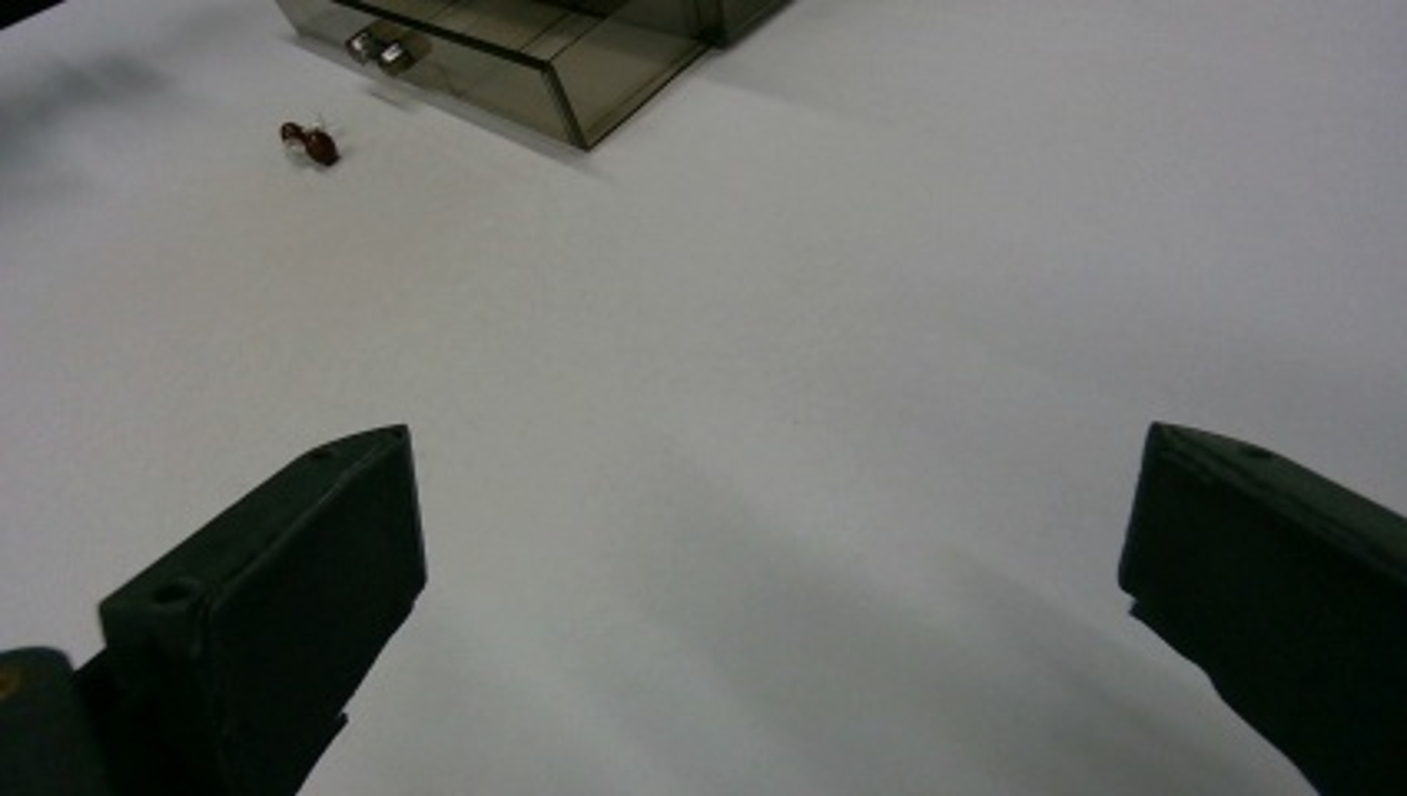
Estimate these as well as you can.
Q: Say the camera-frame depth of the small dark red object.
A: 0.257 m
